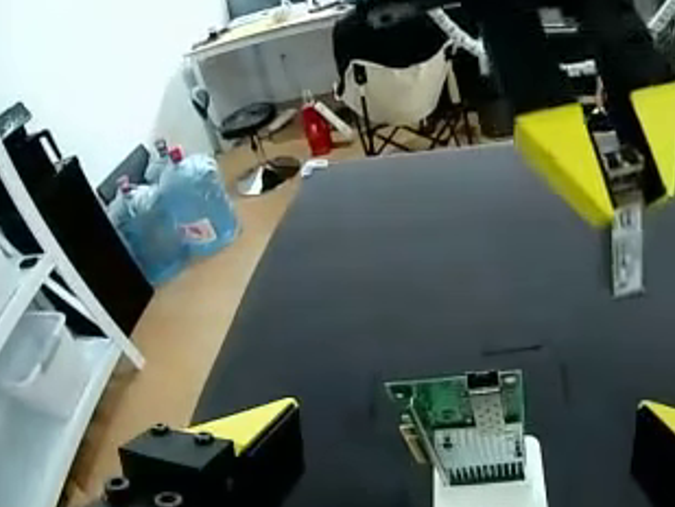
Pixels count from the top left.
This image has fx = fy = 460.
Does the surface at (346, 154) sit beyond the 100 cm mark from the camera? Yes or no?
yes

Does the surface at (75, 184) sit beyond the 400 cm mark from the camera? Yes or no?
no

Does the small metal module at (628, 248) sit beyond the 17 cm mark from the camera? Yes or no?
no

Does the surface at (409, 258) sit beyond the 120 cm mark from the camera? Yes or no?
no

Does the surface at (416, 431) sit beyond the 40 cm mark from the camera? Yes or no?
no

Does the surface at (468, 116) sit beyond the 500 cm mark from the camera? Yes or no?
no

